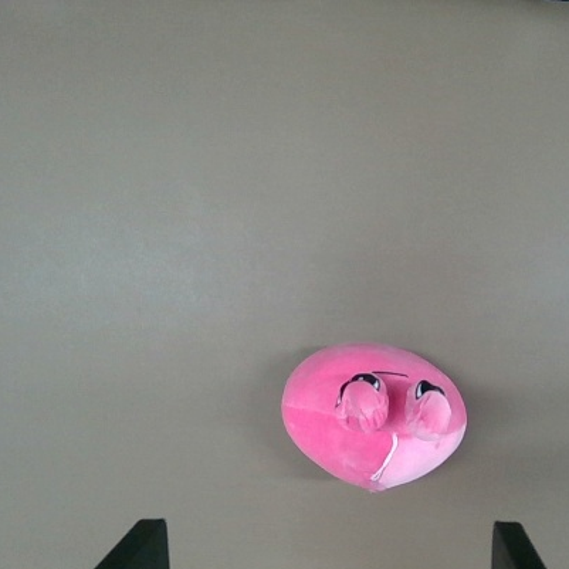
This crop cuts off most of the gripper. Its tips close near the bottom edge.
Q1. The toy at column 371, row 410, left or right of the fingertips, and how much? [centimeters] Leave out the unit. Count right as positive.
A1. 1.5

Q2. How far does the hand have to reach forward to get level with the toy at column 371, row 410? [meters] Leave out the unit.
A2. 0.297

